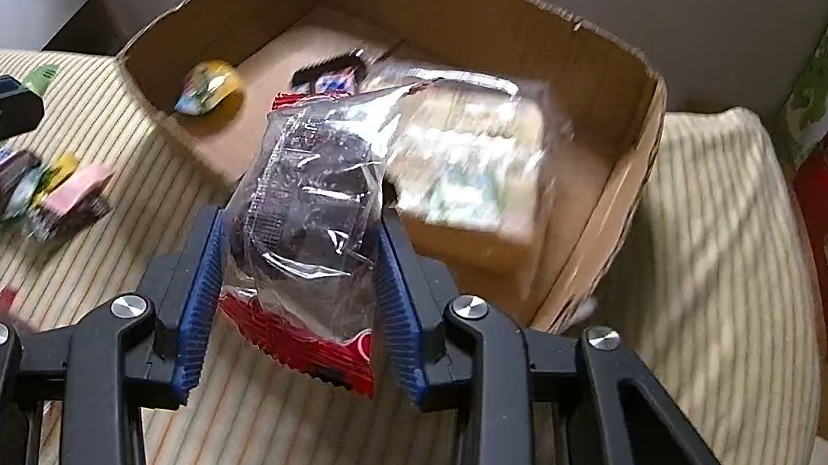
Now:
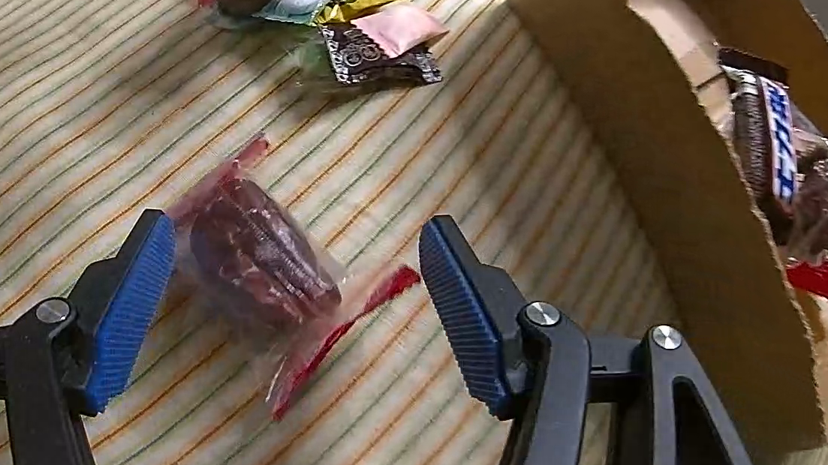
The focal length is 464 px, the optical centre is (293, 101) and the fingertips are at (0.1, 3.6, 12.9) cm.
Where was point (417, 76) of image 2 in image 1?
[92, 215]
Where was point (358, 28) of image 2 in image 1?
[49, 202]
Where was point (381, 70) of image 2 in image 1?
[65, 223]
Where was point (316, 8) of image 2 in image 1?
[27, 199]
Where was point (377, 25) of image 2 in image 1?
[59, 195]
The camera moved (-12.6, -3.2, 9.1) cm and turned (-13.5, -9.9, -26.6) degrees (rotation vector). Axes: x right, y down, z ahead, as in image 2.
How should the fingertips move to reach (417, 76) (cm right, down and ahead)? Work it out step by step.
Match in image 1: (92, 215)
Lens distortion: too large to triangulate
Depth by eye: about 17.6 cm
Right of the camera = (x - centre x) * depth / focal length = (417 - 293) * 17.6 / 464 = 4.7 cm
Down from the camera = (y - centre y) * depth / focal length = (76 - 101) * 17.6 / 464 = -0.9 cm
Offset = (right, down, depth) - fingertips = (4.7, -0.9, 17.6) - (0.1, 3.6, 12.9) = (4.6, -4.5, 4.7) cm
If I closed now, would that point be between the fingertips? no
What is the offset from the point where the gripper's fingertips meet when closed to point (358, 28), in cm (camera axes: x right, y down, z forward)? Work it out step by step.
Match in image 1: (49, 202)
Lens distortion: too large to triangulate
Depth by eye: about 17.0 cm
Right of the camera = (x - centre x) * depth / focal length = (358 - 293) * 17.0 / 464 = 2.4 cm
Down from the camera = (y - centre y) * depth / focal length = (28 - 101) * 17.0 / 464 = -2.7 cm
Offset = (right, down, depth) - fingertips = (2.4, -2.7, 17.0) - (0.1, 3.6, 12.9) = (2.3, -6.3, 4.1) cm
If I closed now, would that point be between the fingertips? no
